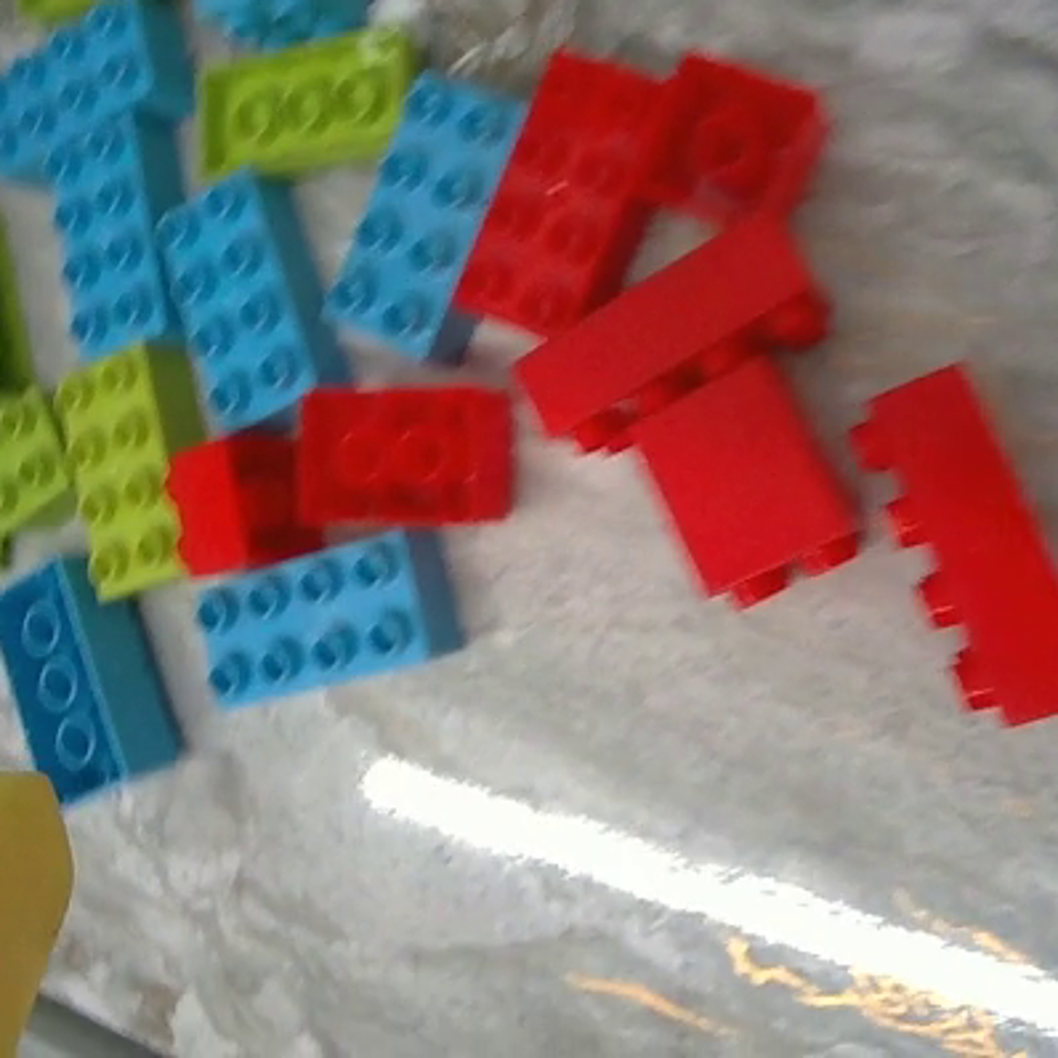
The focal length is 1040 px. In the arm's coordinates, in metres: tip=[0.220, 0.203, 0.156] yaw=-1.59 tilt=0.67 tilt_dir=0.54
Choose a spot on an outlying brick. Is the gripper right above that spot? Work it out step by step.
Outlying brick: pixel (979, 540)
Going straight down, the gripper lands at: (826, 646)
Offset right in the picture ≈ 0.033 m
Offset up in the picture ≈ 0.023 m
Picture right, in the arm's axes = (cos(yaw), sin(yaw)) = (cos(-1.59), sin(-1.59)) = (-0.019, -1.000)
Picture up, in the arm's axes = (-sin(yaw), cos(yaw)) = (1.000, -0.019)
Move = offset right · picture right + offset up · picture up = 0.033 · (-0.019, -1.000) + 0.023 · (1.000, -0.019) = (0.022, -0.033) m
Target = tip + move = (0.220, 0.203) + (0.022, -0.033) = (0.242, 0.170) m
Length of the move = √(0.022² + (-0.033)²) = 0.040 m
Lined up (within 0.02 m)? 0.040 ≥ 0.02, so no
